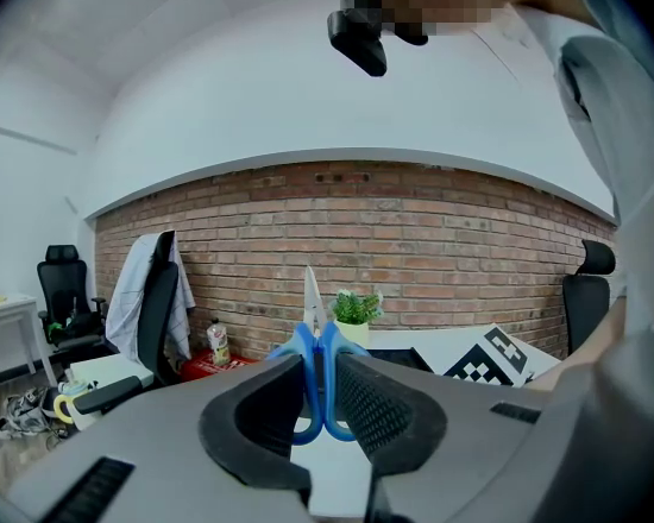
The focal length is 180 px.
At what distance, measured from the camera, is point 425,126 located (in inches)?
22.27

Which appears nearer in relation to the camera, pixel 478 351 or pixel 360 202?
pixel 478 351

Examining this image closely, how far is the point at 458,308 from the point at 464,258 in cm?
22.3

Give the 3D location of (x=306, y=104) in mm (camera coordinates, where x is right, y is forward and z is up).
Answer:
(-79, 612, 661)

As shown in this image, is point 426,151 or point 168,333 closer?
point 426,151

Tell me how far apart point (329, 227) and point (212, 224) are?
60.9 cm

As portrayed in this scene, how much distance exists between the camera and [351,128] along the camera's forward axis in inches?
23.41

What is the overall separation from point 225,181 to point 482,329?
1424 mm

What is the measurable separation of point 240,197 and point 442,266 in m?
0.983

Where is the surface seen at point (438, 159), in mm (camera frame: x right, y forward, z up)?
(452, 616, 414)

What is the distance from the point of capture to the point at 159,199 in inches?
34.35

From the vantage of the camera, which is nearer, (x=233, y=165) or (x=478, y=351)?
(x=478, y=351)

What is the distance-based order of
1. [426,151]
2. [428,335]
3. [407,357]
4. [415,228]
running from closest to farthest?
[407,357]
[426,151]
[428,335]
[415,228]

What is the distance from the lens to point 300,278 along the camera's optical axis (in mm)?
766

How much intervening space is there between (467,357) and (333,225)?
2.208ft

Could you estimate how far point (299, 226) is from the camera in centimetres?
76.9

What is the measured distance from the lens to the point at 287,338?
0.775 metres

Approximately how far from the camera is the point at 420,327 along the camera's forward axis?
28.09 inches

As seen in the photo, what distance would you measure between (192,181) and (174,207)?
199 mm

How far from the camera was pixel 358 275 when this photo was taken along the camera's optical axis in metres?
0.742

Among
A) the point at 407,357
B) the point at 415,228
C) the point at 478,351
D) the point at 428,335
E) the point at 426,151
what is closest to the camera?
the point at 478,351

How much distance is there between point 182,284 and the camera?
2.413ft

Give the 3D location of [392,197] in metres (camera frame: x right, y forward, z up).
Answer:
(0.282, 0.727, 0.272)
